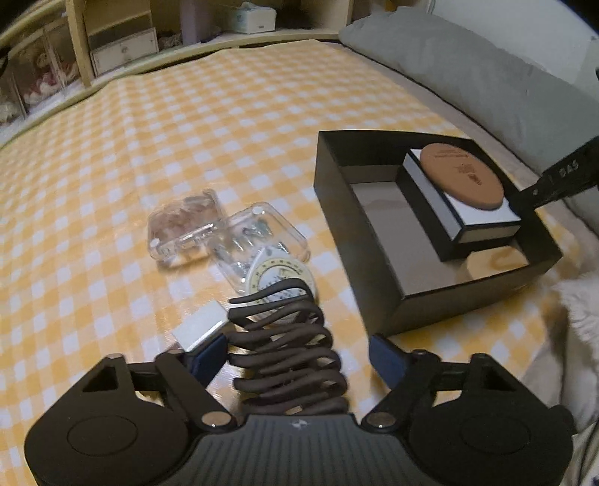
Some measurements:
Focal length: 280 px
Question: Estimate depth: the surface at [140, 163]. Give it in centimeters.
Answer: 28.8 centimeters

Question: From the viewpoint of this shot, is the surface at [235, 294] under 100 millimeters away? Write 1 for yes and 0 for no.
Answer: 0

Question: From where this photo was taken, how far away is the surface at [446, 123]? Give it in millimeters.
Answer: 391 millimeters

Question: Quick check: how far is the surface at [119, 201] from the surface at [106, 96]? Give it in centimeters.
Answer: 32.6 centimeters

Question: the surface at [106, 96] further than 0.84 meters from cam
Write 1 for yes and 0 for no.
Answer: 0

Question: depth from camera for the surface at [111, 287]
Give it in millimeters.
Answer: 208 millimeters

